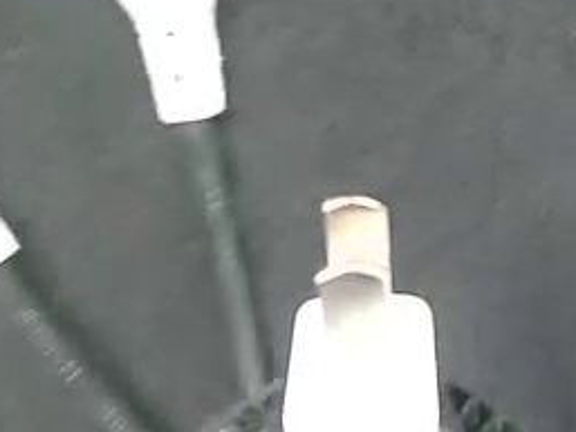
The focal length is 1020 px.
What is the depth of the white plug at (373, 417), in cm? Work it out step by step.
Physical span ≈ 1.8 cm
Endpoints: (283, 417), (438, 417)
Span in pixels = 438 - 283 = 155 px
Distance from the camera = focal length · physical span / span in pixels = 1020 · 1.8 / 155 = 11.8 cm
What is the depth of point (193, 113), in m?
0.174
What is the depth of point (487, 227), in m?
0.190
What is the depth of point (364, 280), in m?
0.118
